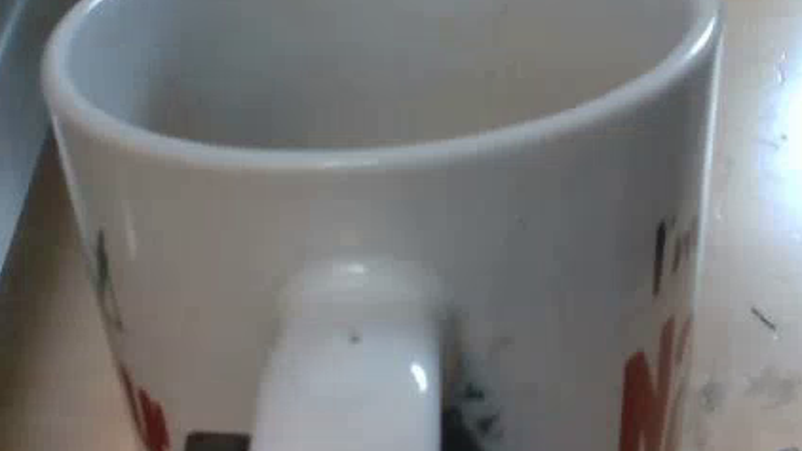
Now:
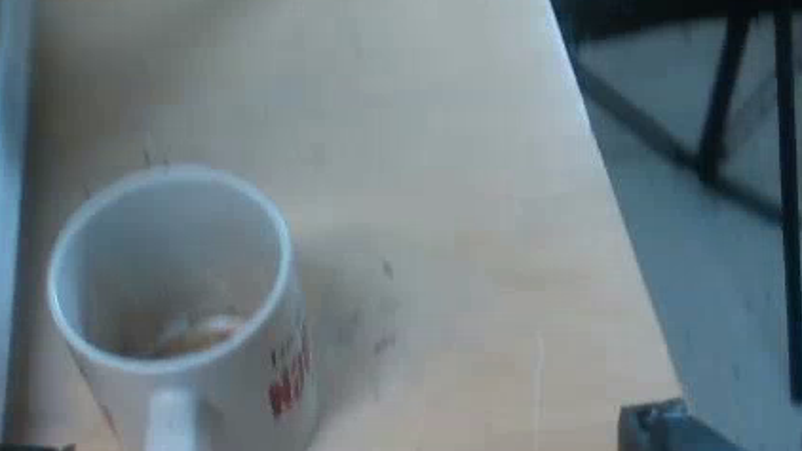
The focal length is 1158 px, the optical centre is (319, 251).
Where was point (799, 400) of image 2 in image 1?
out of view
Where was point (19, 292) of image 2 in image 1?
[26, 253]
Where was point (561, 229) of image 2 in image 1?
out of view
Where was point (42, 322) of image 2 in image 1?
[59, 312]
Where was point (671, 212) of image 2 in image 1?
hidden
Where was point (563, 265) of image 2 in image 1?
out of view
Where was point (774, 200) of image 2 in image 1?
out of view
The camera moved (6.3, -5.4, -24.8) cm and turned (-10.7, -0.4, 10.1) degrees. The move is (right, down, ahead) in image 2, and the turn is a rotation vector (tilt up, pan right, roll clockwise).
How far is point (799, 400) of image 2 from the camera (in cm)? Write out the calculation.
Match in image 1: out of view, so can't triangulate
Depth ≈ 126.5 cm
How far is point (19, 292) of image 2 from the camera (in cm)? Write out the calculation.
Match in image 1: (26, 253)
Lens distortion: small
With the camera's turn undone = (26, 253) rotated by (10.7, 0.4, -10.1) degrees = (17, 87)
Disparity in y = 87 − 292 = -205 px
Pixels from centre = 87 − 251 = -164 px
Depth = (focal length × move down − pixels from centre × move ahead) / disparity = (1158 × (-5.4) − (-164) × (-24.8)) / (-205) = (-6253.2 − 4067.2) / (-205) = -10320.4 / (-205) = 50.3 cm
